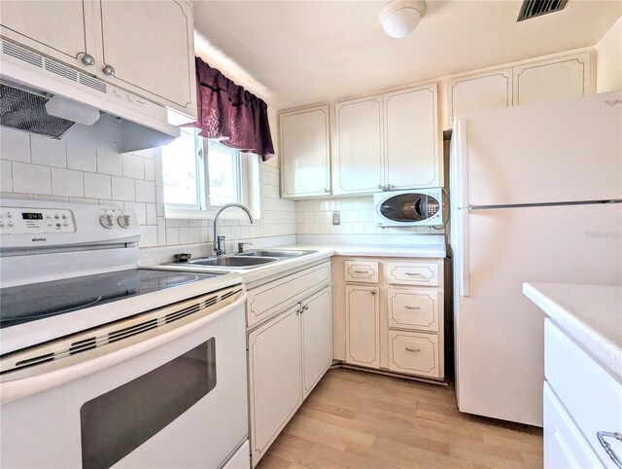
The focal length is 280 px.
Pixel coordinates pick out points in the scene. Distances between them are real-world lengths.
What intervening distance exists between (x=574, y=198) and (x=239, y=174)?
2.09 metres

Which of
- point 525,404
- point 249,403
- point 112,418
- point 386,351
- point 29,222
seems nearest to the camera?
point 112,418

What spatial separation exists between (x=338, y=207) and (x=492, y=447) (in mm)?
1941

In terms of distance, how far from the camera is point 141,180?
1.39 meters

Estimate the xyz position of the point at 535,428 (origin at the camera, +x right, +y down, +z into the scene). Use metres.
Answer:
(1.22, 1.05, 1.54)

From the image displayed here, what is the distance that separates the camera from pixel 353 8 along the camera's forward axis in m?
1.39

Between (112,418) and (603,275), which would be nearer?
(112,418)

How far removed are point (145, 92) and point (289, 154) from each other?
1.60 m

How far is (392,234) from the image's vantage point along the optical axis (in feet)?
8.14

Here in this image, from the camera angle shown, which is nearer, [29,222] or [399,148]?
[29,222]

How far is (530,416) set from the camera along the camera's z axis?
4.86 ft

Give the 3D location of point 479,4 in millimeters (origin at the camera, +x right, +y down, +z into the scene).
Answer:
(835, -1138, 1397)

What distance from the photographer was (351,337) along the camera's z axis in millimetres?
2129

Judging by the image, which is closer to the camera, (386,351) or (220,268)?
(220,268)

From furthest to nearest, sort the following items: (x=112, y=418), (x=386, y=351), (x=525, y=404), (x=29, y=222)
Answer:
(x=386, y=351) > (x=525, y=404) > (x=29, y=222) > (x=112, y=418)

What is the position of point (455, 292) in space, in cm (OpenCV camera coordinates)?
(89, 35, 173)

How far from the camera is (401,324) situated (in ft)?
6.50

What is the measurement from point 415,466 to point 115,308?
146cm

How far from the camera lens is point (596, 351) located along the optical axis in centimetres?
49

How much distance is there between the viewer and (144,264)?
1.37 metres

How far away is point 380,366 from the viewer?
2049 millimetres

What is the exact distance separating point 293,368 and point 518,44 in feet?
7.69

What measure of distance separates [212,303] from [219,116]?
132 centimetres
